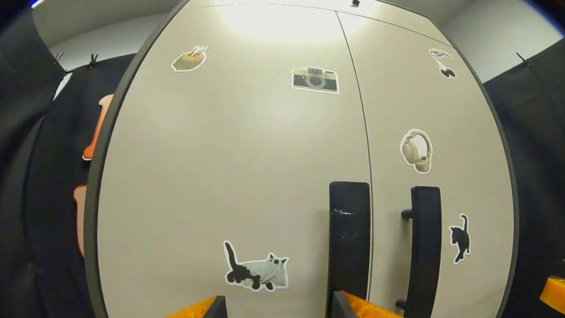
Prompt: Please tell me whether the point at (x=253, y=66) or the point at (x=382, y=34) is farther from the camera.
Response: the point at (x=382, y=34)

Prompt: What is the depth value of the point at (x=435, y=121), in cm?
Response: 29.1 cm

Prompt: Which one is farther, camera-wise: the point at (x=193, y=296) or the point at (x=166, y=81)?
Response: the point at (x=166, y=81)

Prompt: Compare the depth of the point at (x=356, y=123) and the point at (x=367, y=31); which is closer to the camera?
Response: the point at (x=356, y=123)

